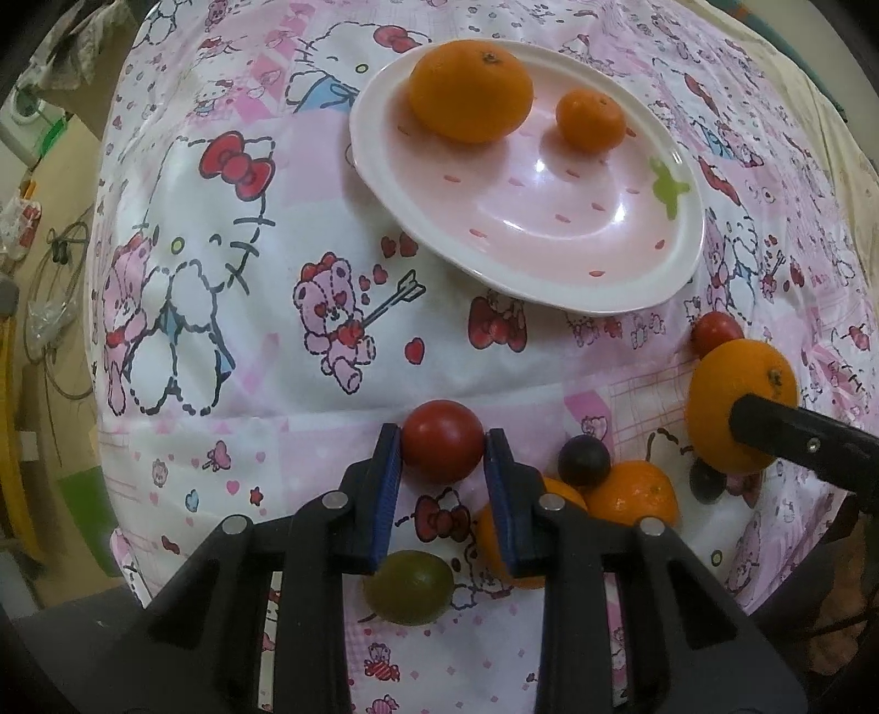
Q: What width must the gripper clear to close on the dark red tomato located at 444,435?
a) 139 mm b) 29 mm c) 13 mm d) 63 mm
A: b
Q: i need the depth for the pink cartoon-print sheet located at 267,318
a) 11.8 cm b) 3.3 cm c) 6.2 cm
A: a
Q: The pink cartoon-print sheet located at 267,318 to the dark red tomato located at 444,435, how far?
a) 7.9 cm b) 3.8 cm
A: a
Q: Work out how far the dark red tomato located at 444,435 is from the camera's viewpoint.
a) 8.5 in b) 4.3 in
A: b
